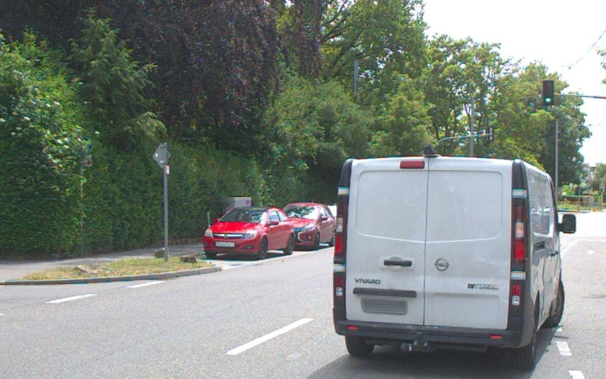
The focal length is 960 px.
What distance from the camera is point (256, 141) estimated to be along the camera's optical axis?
40.1 meters

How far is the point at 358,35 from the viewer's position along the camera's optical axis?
58.1 metres

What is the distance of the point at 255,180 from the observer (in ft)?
126

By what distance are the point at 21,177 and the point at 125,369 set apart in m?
16.0

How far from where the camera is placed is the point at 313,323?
12.1 metres

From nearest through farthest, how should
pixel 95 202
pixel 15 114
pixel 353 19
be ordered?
pixel 15 114, pixel 95 202, pixel 353 19

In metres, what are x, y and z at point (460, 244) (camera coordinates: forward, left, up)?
(8.67, -1.42, -0.47)

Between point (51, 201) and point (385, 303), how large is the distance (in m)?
16.7

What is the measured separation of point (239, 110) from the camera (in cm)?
3642

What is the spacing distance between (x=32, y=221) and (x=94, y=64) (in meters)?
5.05

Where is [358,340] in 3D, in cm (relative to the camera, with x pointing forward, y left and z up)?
(889, -51, -134)

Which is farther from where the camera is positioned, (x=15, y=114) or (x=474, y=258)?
(x=15, y=114)

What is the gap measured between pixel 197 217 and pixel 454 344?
2497 centimetres

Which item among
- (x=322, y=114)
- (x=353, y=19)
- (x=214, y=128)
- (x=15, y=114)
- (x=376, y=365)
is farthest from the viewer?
(x=353, y=19)

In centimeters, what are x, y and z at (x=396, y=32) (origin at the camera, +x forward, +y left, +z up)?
(5595, -539, 872)

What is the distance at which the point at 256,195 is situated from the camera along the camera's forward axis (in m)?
37.9

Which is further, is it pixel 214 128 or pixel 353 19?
pixel 353 19

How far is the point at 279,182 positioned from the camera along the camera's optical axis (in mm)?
41195

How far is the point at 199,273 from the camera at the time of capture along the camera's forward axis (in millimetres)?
21343

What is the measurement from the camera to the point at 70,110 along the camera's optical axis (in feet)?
84.7

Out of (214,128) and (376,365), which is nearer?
(376,365)

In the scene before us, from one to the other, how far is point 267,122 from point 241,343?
31.7 m

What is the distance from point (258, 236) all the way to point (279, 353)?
16775 mm
